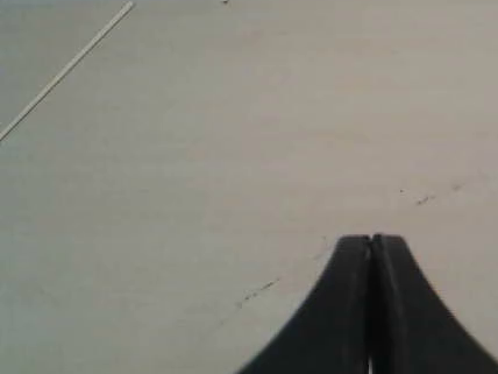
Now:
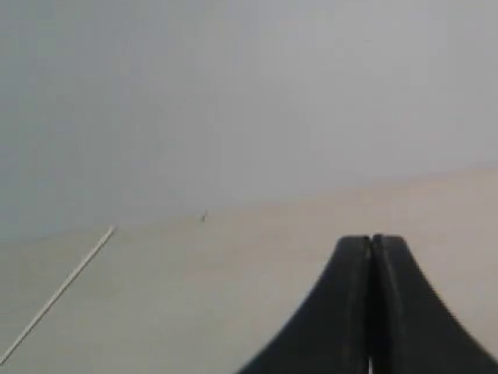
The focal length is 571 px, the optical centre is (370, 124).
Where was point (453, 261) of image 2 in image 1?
[478, 77]
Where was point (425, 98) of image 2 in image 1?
out of view
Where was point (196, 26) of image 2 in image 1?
out of view
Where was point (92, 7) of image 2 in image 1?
out of view
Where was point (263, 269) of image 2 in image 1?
[281, 66]
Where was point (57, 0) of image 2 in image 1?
out of view
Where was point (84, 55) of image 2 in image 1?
out of view
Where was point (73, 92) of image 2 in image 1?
out of view
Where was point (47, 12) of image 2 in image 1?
out of view
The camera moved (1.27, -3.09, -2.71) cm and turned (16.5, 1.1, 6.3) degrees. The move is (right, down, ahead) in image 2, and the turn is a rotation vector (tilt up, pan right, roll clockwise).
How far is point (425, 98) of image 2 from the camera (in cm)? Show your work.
Match in image 1: out of view, so can't triangulate
Estimated depth ≈ 66.5 cm
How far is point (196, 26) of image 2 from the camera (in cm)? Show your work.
Match in image 1: out of view, so can't triangulate
Estimated depth ≈ 62.4 cm
